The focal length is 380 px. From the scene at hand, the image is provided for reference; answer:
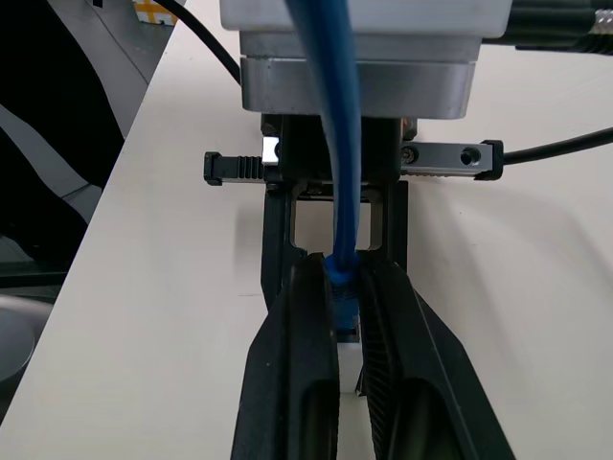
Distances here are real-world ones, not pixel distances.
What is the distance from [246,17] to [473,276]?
0.524 feet

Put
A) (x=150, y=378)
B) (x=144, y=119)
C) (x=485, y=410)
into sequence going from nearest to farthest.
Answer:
(x=485, y=410) → (x=150, y=378) → (x=144, y=119)

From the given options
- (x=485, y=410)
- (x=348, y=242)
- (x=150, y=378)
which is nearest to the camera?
(x=485, y=410)

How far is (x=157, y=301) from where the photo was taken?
0.577 ft

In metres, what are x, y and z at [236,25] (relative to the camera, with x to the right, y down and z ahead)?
(-0.013, -0.040, 0.073)

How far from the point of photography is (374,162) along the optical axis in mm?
107

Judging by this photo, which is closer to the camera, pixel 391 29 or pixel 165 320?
pixel 391 29

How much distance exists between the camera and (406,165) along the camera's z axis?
0.409 ft

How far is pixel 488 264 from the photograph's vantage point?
0.615ft

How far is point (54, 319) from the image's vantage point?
173 millimetres

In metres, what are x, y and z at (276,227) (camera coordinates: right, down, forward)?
(-0.008, -0.001, 0.123)

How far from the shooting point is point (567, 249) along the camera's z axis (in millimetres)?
193

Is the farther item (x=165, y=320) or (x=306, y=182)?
(x=165, y=320)

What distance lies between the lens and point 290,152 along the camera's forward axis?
0.360ft

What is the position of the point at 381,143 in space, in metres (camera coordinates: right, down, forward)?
(0.023, -0.025, 0.106)

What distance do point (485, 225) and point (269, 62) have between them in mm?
162

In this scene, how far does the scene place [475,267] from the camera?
18.7cm

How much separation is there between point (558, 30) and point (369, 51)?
0.142ft

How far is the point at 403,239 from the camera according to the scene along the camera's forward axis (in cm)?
12.3

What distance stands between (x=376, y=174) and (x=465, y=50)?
4.3 centimetres

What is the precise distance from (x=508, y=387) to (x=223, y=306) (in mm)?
127
